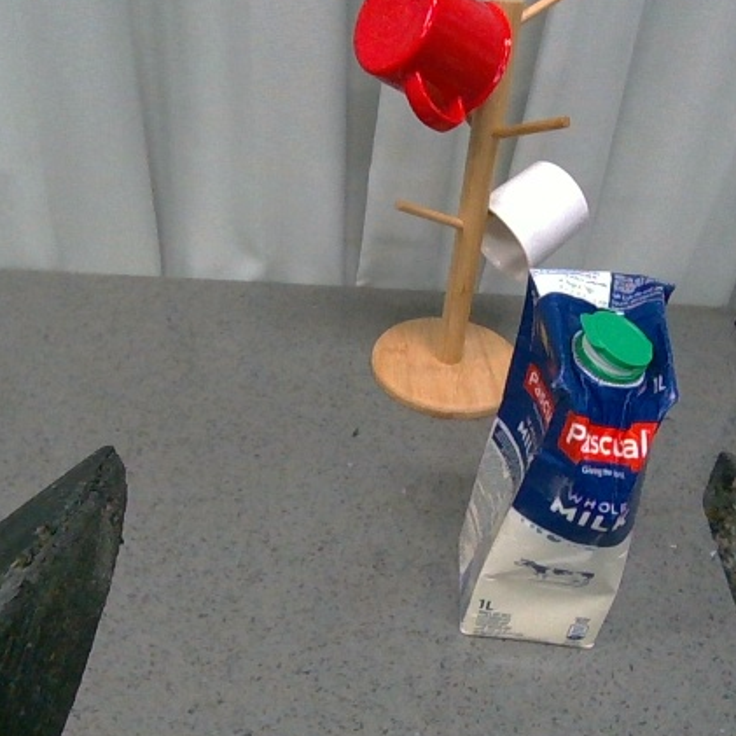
Does the left side of the frame lie nearer to the cup than the right side does?
[A] no
[B] yes
-> A
Cropping in from just one edge, from which edge, bottom or top, would the cup survive longer than the red mug?
[A] top
[B] bottom
-> A
One statement says the cup is right of the image centre; another says it is left. Which should be accepted, the second or the first?
[A] the second
[B] the first
-> B
Sweeping a ruler's edge bottom-to-top across the picture, which object does it meet first, the cup or the red mug?
[A] the red mug
[B] the cup
-> B
